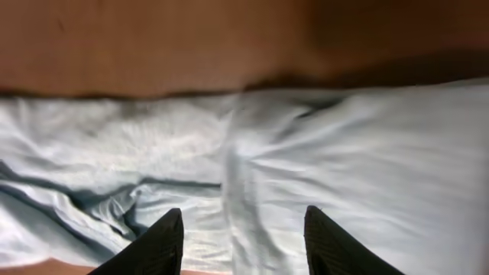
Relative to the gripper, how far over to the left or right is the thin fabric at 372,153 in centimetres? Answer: 9.4 right
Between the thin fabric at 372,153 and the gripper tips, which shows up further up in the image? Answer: the thin fabric at 372,153
